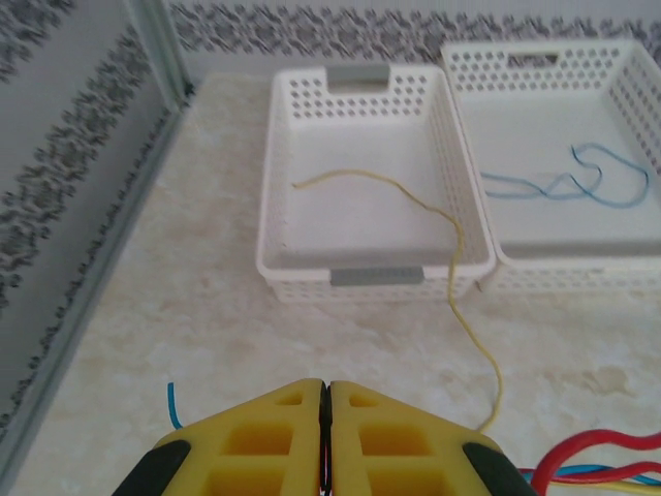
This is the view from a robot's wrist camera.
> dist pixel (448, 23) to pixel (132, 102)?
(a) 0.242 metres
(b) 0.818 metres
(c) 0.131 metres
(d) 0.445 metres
d
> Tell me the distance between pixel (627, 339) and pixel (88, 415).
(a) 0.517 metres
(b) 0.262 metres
a
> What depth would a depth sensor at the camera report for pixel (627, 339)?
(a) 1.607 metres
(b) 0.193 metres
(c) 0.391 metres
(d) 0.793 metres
c
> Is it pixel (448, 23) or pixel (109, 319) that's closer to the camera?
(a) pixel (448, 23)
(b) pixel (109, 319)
b
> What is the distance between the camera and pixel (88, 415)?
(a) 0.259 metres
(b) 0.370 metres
b
